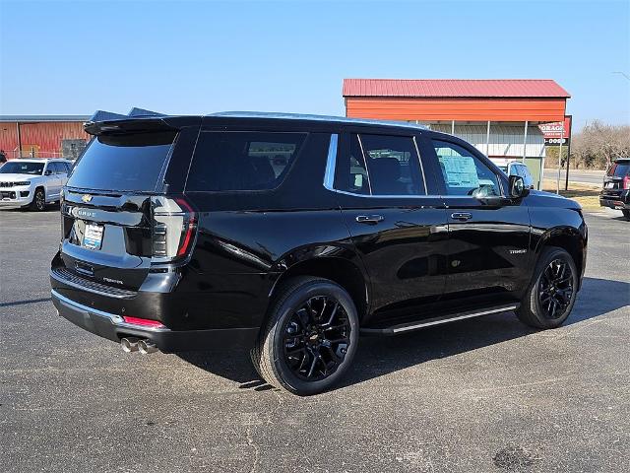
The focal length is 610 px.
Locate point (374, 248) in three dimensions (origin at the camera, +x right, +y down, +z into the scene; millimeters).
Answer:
(445, 92, 4539)

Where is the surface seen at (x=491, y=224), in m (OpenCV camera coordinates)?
(1.57, -0.11, 5.40)

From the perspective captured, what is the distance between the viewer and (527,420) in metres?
3.92

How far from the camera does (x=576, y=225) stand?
20.5 feet

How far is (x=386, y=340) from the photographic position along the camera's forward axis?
5.73 metres

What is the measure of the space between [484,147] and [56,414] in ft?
92.4

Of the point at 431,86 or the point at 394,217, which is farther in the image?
the point at 431,86

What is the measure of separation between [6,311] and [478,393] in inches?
196

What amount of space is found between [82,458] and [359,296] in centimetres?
222

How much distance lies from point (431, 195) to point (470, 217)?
17.8 inches

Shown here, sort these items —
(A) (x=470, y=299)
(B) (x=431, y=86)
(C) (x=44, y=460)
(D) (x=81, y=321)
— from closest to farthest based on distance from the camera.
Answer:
(C) (x=44, y=460) < (D) (x=81, y=321) < (A) (x=470, y=299) < (B) (x=431, y=86)

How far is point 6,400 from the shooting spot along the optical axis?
4.15 m

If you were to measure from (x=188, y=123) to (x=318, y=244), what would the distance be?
1.18 meters

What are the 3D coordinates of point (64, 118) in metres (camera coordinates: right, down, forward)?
(-20.12, -9.45, 48.75)

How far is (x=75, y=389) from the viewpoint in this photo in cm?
436

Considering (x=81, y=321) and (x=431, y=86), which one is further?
(x=431, y=86)

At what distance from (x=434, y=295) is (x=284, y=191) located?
5.61ft

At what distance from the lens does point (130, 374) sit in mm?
4684

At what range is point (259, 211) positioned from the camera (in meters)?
3.96

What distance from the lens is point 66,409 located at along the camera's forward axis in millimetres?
4008

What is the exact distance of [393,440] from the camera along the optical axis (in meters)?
3.61

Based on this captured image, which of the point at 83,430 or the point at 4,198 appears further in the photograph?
the point at 4,198

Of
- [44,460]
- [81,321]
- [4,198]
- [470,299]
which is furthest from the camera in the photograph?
[4,198]
